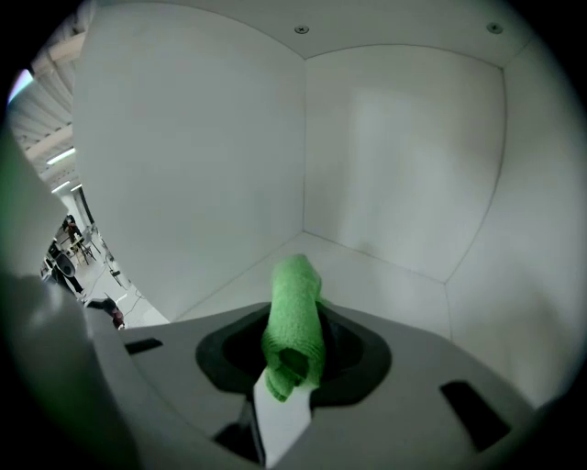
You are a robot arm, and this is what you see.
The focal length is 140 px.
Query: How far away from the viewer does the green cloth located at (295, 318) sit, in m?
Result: 0.07
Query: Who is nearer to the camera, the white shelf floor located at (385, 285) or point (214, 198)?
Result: point (214, 198)
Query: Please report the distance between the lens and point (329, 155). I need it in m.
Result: 0.18
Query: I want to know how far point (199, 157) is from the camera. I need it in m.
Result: 0.09
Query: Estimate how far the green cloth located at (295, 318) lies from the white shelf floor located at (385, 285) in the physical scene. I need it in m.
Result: 0.14
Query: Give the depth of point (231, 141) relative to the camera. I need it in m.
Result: 0.11
